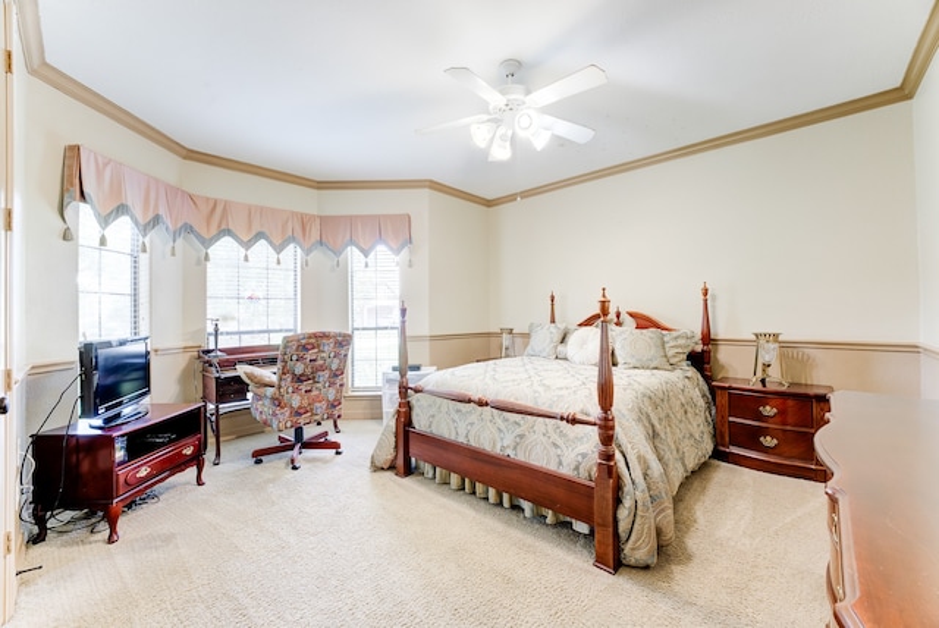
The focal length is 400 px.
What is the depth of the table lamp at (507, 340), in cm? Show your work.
Opposite edges: (507, 327), (508, 357)
Real size ≈ 36.5 cm
Size in the image = √((508 − 507)² + (357 − 327)²) = 30 px
Depth = focal length × real size / size in the image = 400 × 36.5 / 30 = 486.7 cm
